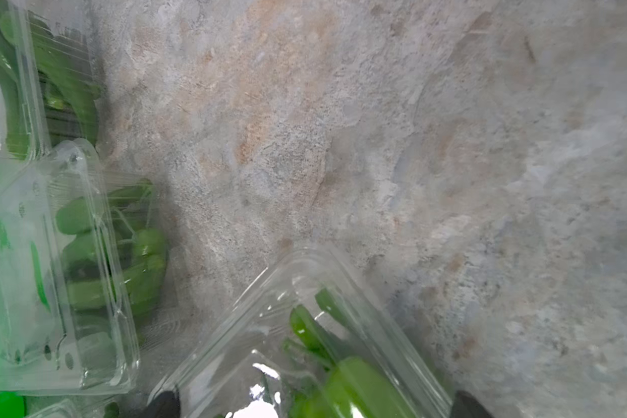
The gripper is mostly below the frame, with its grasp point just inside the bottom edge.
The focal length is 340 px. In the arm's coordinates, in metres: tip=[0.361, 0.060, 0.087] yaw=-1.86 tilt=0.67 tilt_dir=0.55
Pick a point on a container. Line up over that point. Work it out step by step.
Container: pixel (6, 15)
Spot straight below the gripper: (402, 326)
Gap right in the image ≈ -0.253 m
Gap up in the image ≈ 0.169 m
Image right, in the arm's axes = (cos(yaw), sin(yaw)) = (cos(-1.86), sin(-1.86)) = (-0.285, -0.958)
Image up, in the arm's axes = (-sin(yaw), cos(yaw)) = (0.958, -0.285)
Move = gap right × image right + gap up × image up = -0.253 × (-0.285, -0.958) + 0.169 × (0.958, -0.285) = (0.234, 0.194) m
Goal = tip + move = (0.361, 0.060) + (0.234, 0.194) = (0.595, 0.254) m
Length of the move = √(0.234² + 0.194²) = 0.304 m
Lined up before moving (within 0.02 m)? 0.304 ≥ 0.02, so no
